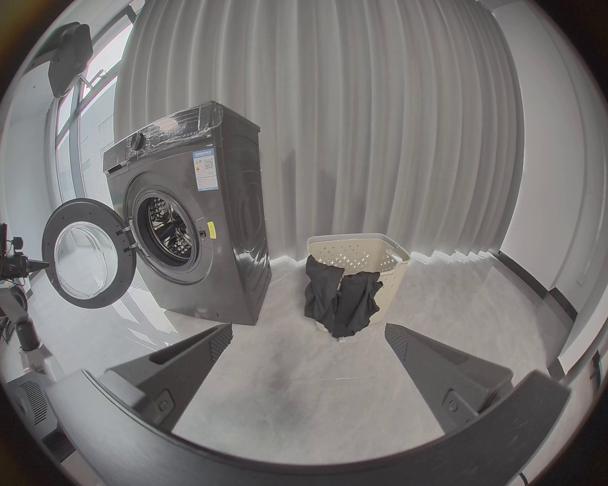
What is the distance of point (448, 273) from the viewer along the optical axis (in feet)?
3.203

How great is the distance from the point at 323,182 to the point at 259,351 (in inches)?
36.95

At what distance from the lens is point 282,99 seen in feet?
2.387

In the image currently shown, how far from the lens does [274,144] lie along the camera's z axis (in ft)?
2.801

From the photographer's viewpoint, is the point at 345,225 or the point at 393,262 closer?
the point at 393,262

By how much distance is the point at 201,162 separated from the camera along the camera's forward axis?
36.9 cm

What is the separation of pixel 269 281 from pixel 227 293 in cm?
38.5

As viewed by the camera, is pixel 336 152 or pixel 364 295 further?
pixel 336 152

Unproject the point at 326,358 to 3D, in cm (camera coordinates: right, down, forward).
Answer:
(8.6, 45.3, 55.5)

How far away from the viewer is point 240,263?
549 millimetres

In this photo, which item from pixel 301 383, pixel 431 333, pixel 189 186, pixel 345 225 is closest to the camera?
pixel 189 186

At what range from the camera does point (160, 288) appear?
613 mm

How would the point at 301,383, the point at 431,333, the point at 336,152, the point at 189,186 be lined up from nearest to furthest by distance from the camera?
the point at 189,186 < the point at 301,383 < the point at 431,333 < the point at 336,152

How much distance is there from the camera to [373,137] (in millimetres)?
760

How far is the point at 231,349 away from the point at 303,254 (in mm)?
745

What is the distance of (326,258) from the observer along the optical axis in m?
0.758

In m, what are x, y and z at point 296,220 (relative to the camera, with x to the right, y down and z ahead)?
(-0.050, -0.137, 1.001)

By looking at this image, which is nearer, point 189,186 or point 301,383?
point 189,186

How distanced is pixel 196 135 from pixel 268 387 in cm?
80.4

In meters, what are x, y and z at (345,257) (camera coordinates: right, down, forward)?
(0.195, 0.072, 0.772)

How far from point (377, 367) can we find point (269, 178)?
106.8 cm

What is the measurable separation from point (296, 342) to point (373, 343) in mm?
326

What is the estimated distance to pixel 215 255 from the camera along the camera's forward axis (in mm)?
501
